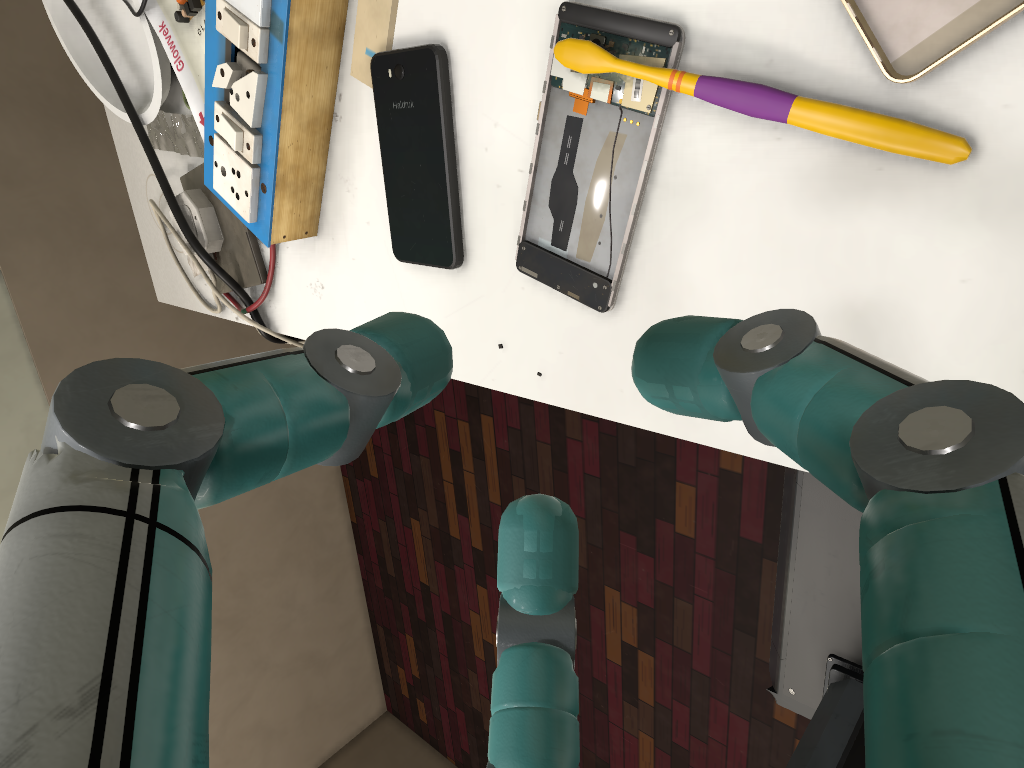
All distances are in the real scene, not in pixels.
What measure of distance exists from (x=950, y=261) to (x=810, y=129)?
0.077 meters

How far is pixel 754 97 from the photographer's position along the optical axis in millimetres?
277

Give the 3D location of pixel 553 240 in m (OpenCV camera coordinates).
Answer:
(0.025, -0.085, 0.389)

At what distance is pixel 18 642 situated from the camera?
5.3cm

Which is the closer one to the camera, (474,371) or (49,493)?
(49,493)

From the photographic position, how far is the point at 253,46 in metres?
0.440

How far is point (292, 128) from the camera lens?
0.476 meters

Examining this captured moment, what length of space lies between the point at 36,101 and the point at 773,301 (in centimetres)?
175.8

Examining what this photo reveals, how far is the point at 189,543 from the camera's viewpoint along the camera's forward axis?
0.066 metres

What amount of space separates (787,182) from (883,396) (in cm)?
24.6

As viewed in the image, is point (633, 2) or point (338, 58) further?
point (338, 58)

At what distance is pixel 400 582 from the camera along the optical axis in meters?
2.253

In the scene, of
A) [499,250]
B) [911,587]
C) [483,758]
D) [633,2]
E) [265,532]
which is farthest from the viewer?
[483,758]

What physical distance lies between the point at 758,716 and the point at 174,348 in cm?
169.4

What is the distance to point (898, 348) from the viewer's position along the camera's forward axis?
28.5 cm

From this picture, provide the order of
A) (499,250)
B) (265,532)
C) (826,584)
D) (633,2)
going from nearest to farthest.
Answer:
(633,2) < (499,250) < (826,584) < (265,532)

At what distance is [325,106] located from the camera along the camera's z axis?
1.587 feet

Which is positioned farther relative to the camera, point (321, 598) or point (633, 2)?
point (321, 598)

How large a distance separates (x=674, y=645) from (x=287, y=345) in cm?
139.7

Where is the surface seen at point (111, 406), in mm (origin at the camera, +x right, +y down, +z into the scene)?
(-44, 2, 72)

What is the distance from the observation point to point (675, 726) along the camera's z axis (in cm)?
156.1

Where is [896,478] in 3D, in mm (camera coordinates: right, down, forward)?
(41, 10, 70)

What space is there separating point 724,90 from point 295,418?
264mm
